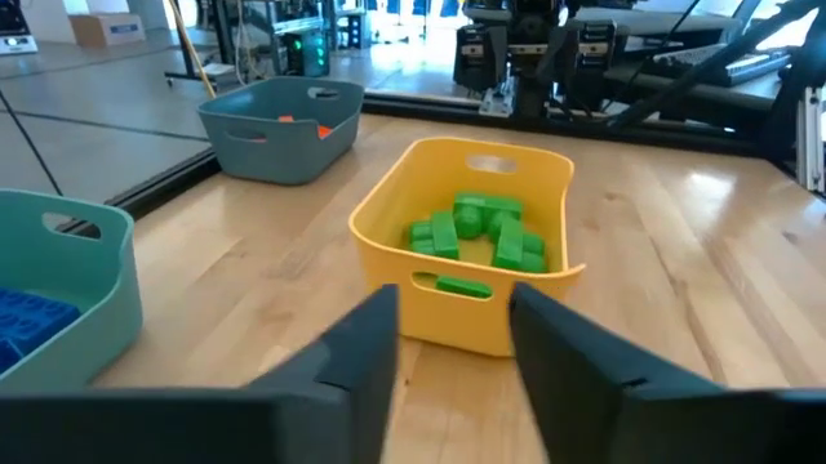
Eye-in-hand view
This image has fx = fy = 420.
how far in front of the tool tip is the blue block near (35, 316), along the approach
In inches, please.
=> approximately 4.9 inches
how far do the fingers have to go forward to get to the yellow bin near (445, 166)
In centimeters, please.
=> approximately 30.8 centimeters
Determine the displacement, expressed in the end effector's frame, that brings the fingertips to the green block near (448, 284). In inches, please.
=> right by 0.4 inches, down by 2.4 inches and forward by 5.4 inches
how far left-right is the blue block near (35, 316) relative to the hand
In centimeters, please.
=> left by 24.4 centimeters
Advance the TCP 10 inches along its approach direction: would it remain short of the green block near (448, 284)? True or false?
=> false
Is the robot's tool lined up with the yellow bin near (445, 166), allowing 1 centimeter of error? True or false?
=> false
